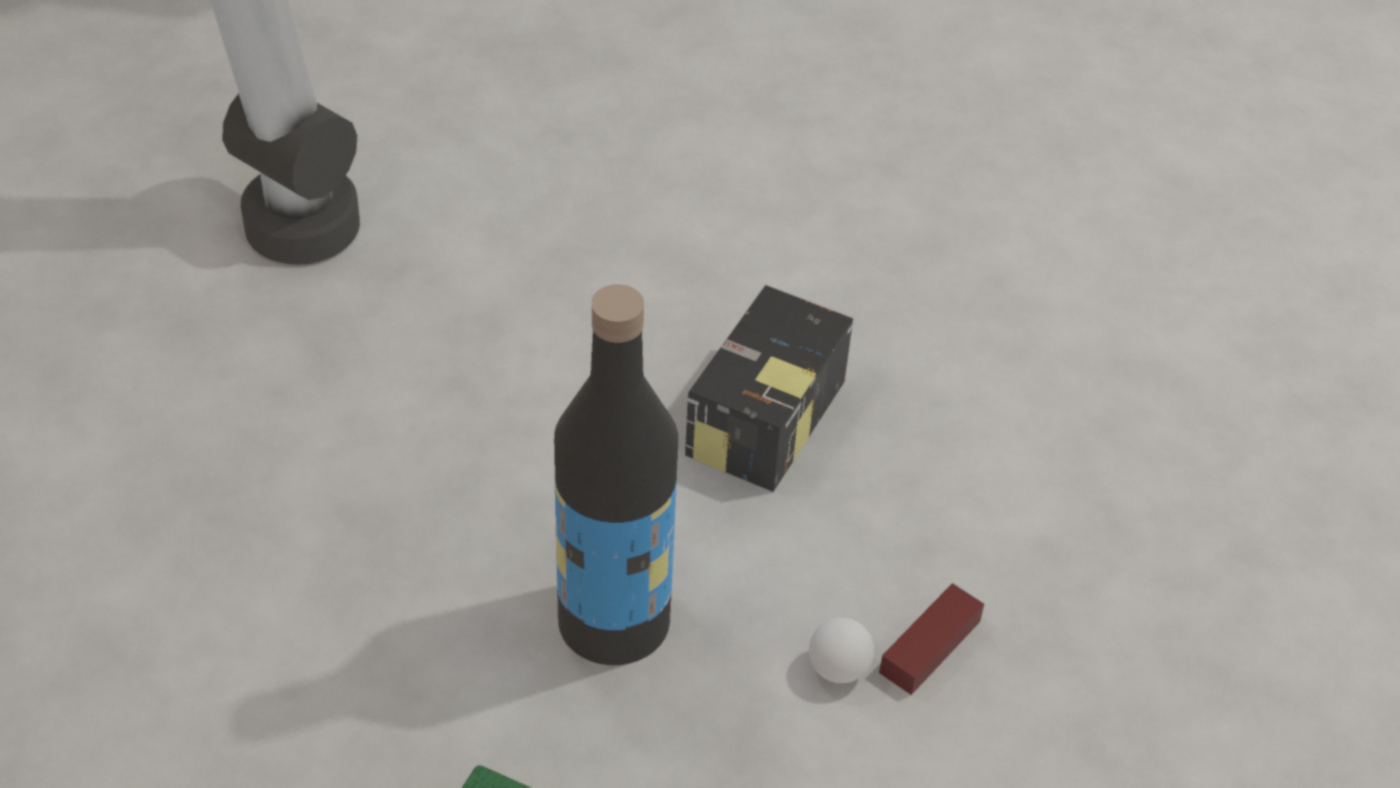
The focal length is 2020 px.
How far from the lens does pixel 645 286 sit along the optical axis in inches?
62.32

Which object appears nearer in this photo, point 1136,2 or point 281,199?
point 281,199

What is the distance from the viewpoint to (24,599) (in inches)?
53.42

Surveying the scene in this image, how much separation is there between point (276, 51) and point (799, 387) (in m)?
0.443

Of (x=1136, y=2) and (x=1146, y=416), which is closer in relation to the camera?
(x=1146, y=416)

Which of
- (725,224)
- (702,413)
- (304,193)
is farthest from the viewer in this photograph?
(725,224)

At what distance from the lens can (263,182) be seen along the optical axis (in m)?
1.558

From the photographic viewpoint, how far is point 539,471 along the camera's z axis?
1.450m

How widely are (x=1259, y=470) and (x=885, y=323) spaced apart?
301 mm

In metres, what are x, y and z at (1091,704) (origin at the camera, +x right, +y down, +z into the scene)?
(0.258, 0.205, 1.332)

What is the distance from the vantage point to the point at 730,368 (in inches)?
56.34

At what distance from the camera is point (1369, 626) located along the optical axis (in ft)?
4.543

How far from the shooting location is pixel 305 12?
180.3 centimetres

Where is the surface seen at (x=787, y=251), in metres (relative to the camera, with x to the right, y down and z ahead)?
(0.070, -0.114, 1.616)

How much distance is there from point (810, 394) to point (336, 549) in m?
0.349

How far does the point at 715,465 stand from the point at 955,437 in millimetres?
181

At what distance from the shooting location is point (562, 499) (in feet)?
4.067
